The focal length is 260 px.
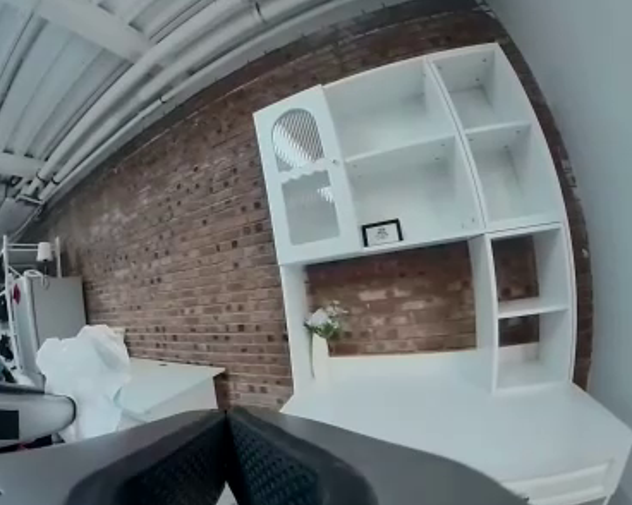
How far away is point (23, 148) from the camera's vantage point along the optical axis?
1.40 metres

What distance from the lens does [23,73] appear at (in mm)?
848

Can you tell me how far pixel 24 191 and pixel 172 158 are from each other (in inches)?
76.41

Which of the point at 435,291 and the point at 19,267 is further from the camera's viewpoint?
the point at 19,267

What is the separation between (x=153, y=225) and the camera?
1.51 meters

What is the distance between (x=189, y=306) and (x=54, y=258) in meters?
1.97

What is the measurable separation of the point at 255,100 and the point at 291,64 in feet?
0.93

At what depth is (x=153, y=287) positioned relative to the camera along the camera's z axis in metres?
1.49

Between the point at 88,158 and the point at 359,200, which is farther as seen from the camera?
the point at 88,158

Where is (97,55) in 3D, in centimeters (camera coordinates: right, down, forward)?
(-130.6, -138.4, 110.4)

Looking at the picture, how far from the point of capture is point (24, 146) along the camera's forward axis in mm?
1394

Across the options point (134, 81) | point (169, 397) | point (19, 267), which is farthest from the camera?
point (19, 267)

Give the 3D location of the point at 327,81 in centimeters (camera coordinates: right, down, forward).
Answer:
(9.8, -86.0, 124.6)

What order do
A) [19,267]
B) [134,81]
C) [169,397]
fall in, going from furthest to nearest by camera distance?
[19,267] > [134,81] > [169,397]

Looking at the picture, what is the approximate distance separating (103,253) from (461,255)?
7.832ft

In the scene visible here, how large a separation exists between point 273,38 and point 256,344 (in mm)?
1692

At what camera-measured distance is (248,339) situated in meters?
1.30

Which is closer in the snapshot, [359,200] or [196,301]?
[359,200]

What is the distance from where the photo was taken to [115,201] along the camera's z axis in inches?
64.68

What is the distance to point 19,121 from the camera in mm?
1137

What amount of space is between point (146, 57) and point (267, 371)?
1817mm

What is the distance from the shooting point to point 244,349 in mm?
1303

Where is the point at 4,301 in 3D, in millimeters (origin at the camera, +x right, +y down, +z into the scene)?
(-2839, 407, 1270)
